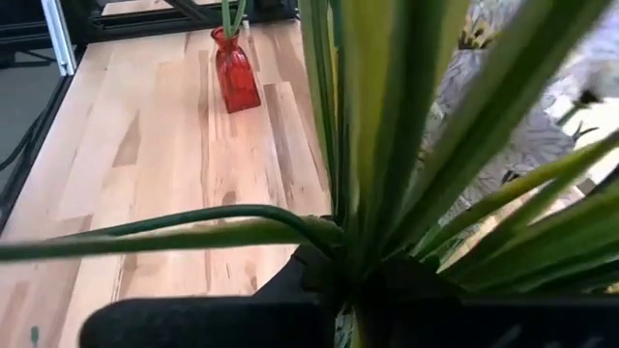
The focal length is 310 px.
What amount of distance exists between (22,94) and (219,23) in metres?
0.357

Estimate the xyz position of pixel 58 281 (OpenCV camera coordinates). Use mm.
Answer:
(-257, 108, 309)

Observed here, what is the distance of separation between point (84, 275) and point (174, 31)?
509mm

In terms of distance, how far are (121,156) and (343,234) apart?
0.425m

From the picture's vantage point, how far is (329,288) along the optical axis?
0.060 metres

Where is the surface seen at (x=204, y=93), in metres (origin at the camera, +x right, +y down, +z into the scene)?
(-0.178, -0.130, 0.501)

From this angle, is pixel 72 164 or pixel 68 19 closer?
pixel 72 164

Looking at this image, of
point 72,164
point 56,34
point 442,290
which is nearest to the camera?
point 442,290

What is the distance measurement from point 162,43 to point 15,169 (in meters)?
0.333

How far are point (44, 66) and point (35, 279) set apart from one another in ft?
1.443

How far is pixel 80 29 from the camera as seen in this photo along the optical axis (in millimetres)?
582

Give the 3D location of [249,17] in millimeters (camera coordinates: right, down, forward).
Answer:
(-137, -322, 642)

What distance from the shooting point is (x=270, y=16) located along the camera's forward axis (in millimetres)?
645

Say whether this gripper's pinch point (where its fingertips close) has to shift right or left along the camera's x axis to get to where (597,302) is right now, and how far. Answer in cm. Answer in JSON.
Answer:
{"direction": "right", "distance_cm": 2.1}

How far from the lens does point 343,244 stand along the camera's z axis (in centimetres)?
8.7

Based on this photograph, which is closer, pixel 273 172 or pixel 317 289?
pixel 317 289

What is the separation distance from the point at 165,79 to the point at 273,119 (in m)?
0.219

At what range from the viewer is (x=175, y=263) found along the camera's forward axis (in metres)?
0.320

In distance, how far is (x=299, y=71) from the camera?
0.540m

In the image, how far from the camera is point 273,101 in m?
0.487

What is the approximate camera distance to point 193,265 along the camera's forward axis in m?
0.319

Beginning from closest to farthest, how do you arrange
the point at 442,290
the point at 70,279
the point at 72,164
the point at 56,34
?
the point at 442,290 < the point at 70,279 < the point at 72,164 < the point at 56,34

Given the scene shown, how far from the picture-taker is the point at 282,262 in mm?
320

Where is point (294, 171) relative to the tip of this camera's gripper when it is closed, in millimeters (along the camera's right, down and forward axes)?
(-37, -21, 288)

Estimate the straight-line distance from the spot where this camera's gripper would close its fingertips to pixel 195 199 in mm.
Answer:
303

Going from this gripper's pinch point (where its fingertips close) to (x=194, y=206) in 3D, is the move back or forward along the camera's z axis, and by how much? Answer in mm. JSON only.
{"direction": "forward", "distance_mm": 255}

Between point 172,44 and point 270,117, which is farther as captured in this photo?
point 172,44
